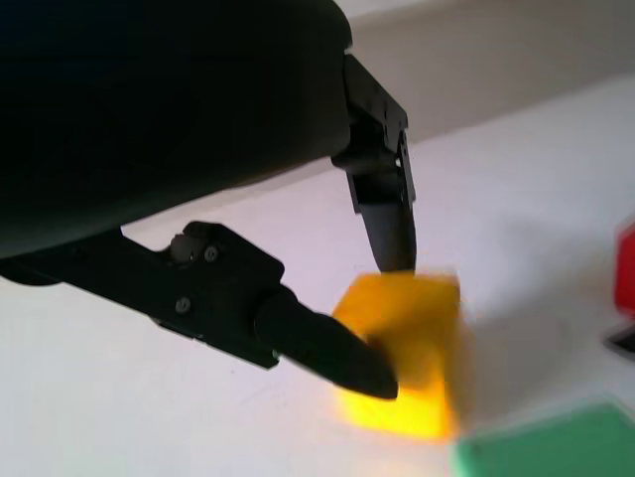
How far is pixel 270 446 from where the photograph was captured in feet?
0.58

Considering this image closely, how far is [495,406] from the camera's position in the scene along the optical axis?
0.17 metres

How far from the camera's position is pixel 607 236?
23.9cm

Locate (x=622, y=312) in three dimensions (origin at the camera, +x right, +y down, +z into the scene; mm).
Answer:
(151, 38, 190)

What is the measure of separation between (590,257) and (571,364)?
0.08 m

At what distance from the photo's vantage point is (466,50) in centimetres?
52.3

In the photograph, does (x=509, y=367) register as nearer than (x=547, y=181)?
Yes

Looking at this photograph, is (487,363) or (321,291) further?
(321,291)

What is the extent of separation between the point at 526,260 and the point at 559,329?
0.194ft

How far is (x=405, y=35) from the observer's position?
499 millimetres

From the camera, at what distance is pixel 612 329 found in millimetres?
183

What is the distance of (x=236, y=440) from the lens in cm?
18.5

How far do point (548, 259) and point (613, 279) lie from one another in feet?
0.11

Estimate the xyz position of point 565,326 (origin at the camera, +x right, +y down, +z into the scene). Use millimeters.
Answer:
(123, 45, 192)

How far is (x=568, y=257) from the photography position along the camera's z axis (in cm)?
23.2

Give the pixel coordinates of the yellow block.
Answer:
[403,348]

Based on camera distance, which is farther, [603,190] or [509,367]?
[603,190]

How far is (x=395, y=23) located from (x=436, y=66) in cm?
7.8
